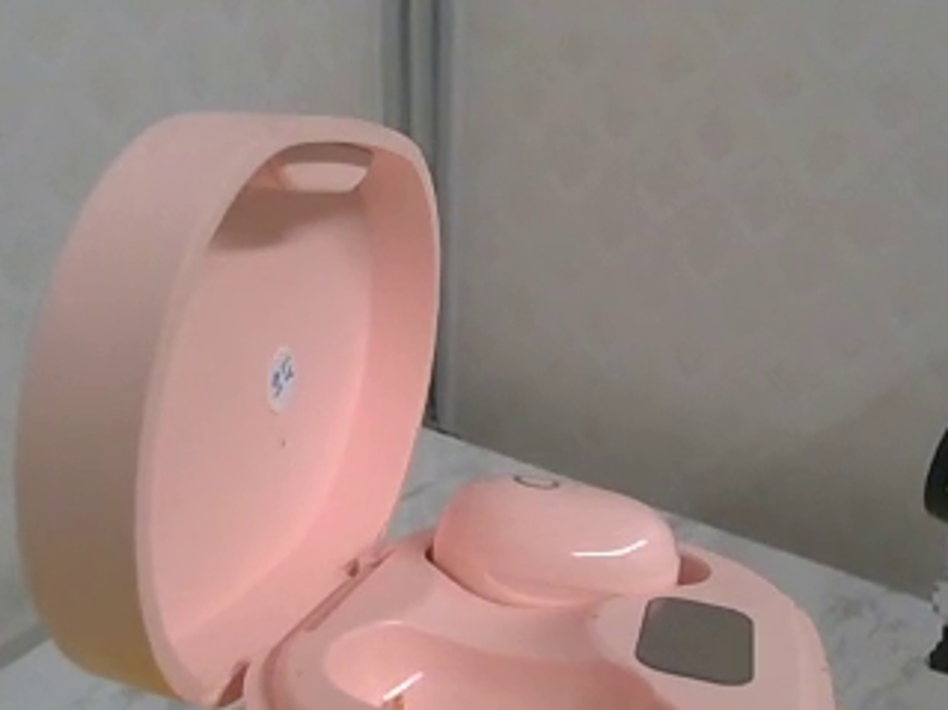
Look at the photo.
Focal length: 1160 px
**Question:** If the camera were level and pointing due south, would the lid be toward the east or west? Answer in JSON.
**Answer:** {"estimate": "east"}

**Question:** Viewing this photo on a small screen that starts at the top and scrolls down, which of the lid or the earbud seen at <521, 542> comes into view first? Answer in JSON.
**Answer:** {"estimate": "the lid"}

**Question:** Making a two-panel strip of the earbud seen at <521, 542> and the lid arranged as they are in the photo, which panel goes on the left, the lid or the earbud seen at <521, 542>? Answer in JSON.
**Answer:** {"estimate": "the lid"}

